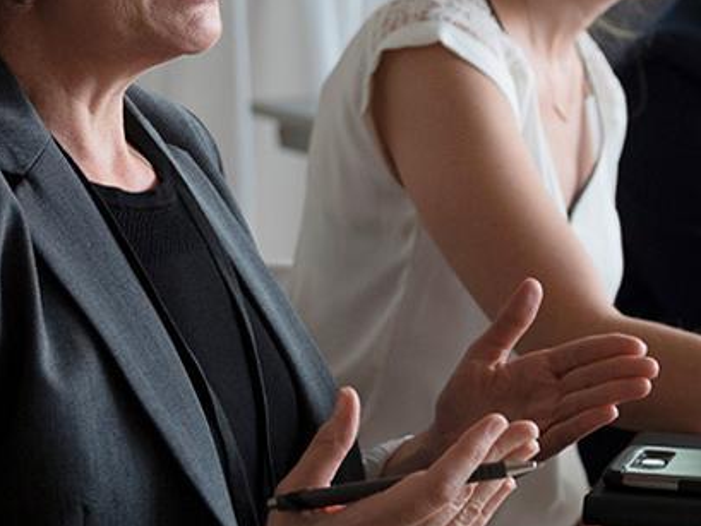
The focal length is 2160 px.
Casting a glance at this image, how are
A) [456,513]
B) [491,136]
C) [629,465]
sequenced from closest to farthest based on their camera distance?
[456,513]
[629,465]
[491,136]

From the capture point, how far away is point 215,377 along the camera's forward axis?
167 centimetres

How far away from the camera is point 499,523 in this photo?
6.88 feet

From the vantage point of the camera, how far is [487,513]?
1403 mm

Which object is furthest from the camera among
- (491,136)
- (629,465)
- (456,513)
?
(491,136)

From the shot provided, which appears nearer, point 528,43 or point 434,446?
point 434,446

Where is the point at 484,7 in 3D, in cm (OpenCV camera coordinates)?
(14, -26, 223)

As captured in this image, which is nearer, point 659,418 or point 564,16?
point 659,418

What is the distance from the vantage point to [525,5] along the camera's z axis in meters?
2.32

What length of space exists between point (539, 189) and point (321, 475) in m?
0.68

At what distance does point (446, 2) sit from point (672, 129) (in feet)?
1.60

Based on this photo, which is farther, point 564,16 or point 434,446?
point 564,16

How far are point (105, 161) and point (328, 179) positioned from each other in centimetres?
54

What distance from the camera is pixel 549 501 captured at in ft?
6.87

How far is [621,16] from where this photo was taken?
8.89 feet

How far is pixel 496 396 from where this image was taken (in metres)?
1.71

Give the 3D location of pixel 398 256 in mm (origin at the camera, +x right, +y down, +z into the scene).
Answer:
(48, -7, 2167)

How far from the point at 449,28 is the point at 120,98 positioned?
0.51 meters

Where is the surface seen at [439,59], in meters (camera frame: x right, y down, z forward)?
(0.09, -0.20, 2.11)

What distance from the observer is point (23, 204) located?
4.98 feet

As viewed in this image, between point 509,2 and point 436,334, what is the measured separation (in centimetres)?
39

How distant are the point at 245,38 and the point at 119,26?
2.11 metres

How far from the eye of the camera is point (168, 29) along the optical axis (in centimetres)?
163
